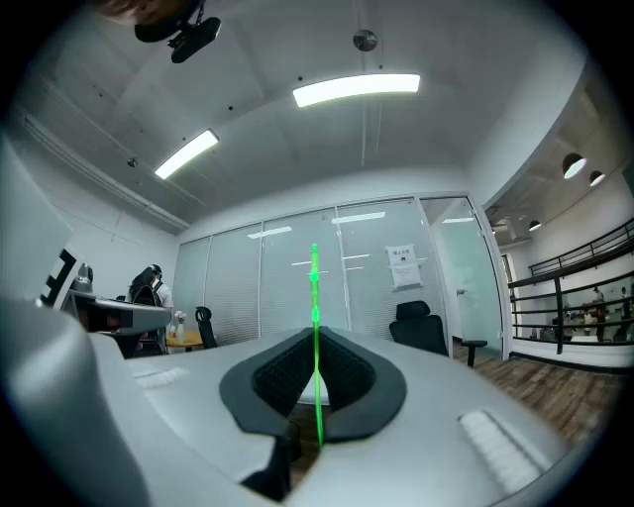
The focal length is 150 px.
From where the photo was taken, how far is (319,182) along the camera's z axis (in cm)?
224.8

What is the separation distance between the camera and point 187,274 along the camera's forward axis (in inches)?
94.84

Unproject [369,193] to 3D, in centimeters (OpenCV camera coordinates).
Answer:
(75.3, -85.7, 200.8)

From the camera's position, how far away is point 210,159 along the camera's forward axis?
7.589ft

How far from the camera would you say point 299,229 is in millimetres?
2081

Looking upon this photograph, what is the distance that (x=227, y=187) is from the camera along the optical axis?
2.80 meters

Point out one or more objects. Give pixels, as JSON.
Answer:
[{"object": "stick", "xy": [314, 288]}]

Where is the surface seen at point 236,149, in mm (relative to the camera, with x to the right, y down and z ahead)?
(-1467, -1908, 2229)

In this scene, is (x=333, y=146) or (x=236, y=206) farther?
(x=236, y=206)

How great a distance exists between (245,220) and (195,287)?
5.071 ft

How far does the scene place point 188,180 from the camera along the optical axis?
2.60 meters

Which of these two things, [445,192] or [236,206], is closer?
[445,192]

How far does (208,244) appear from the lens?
2.47 meters

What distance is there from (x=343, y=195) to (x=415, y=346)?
2.04 m

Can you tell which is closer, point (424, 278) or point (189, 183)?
point (424, 278)

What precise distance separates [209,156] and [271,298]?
2.91 m

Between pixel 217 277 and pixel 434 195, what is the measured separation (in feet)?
11.77

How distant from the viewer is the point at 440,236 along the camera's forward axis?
64.78 inches
